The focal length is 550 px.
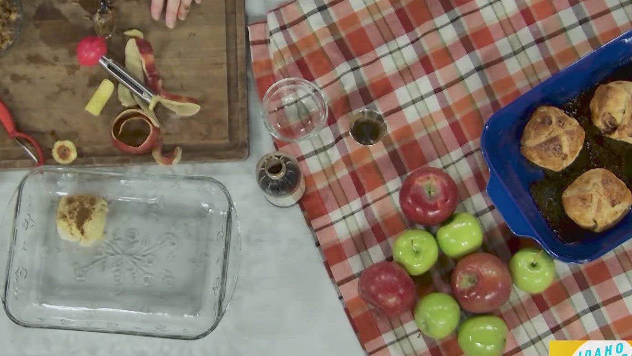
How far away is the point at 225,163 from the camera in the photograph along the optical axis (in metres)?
1.14

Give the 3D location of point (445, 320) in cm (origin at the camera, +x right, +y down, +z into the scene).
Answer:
(24, 27, 103)

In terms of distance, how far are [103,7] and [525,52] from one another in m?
0.87

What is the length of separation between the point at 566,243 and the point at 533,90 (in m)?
0.31

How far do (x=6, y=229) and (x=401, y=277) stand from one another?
2.62ft

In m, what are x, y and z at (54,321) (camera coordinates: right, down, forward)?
(-0.54, 0.29, 1.12)

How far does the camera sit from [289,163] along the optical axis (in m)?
1.08

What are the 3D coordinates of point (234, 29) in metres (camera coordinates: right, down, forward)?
(-0.17, -0.31, 1.14)

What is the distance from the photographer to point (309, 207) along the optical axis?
1.12m

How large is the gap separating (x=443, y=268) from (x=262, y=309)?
1.23ft

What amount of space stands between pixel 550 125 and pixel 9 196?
1095 mm

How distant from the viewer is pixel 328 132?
1.13 m

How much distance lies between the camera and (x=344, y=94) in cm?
115

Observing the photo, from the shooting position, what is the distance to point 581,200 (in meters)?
1.05

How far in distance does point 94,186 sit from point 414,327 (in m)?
0.72

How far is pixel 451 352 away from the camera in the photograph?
1099mm

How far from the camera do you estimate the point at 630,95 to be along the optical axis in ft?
3.49

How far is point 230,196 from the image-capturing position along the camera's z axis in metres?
1.12
